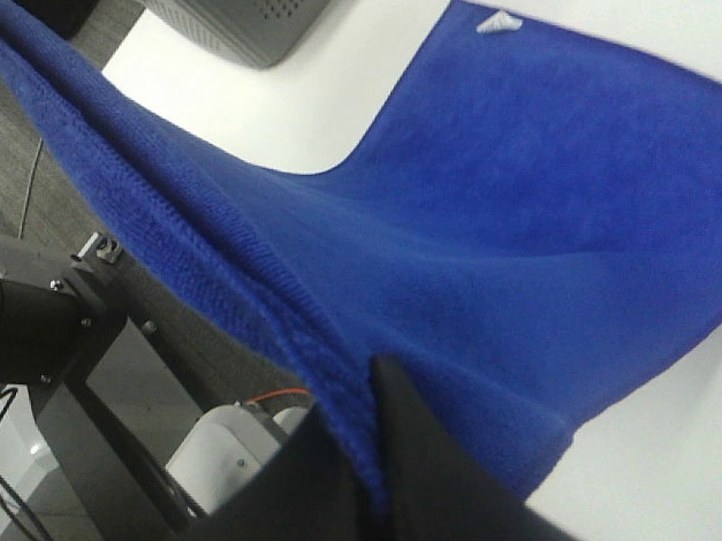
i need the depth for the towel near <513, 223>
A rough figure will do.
The depth is 45 centimeters.
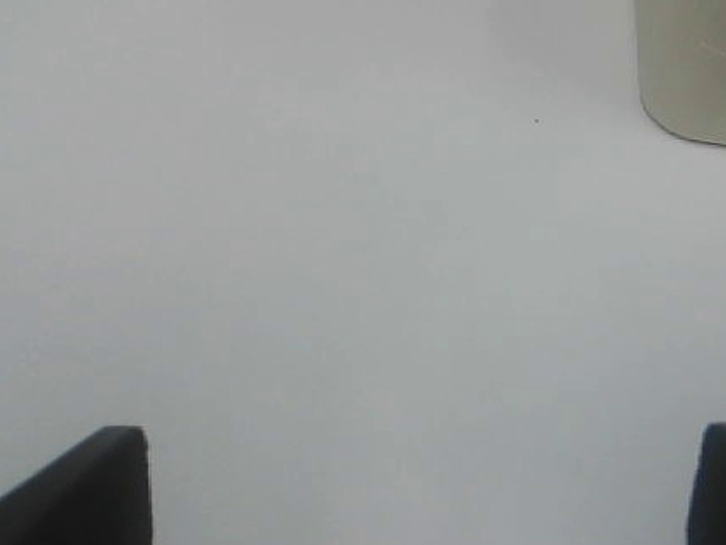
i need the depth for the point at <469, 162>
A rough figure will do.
The depth is 38 centimeters.
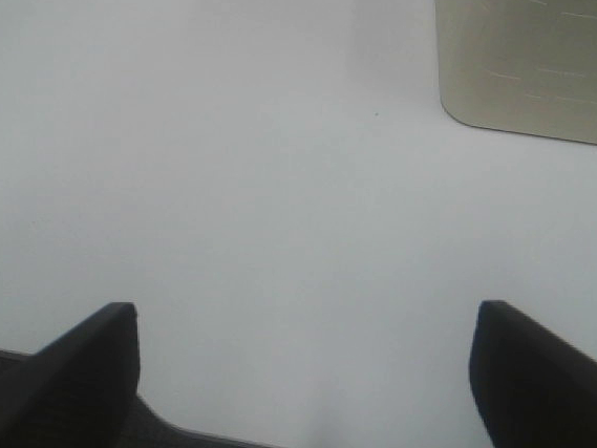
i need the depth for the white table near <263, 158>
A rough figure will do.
The depth is 37 centimeters.
